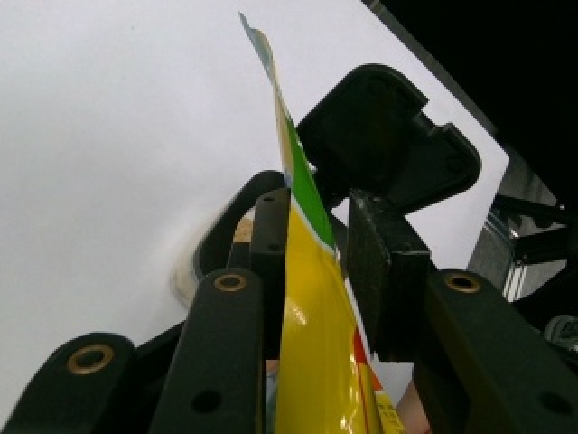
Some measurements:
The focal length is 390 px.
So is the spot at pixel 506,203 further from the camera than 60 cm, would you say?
yes

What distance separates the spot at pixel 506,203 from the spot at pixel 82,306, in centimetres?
approximately 146.7 cm

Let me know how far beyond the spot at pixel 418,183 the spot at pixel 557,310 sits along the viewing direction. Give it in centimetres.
approximately 23.5 cm

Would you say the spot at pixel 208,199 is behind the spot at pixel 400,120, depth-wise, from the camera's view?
yes

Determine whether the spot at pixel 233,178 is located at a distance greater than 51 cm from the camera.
no

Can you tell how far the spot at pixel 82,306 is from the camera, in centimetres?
approximately 22.5 cm

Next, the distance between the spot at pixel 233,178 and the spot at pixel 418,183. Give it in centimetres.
approximately 14.7 cm

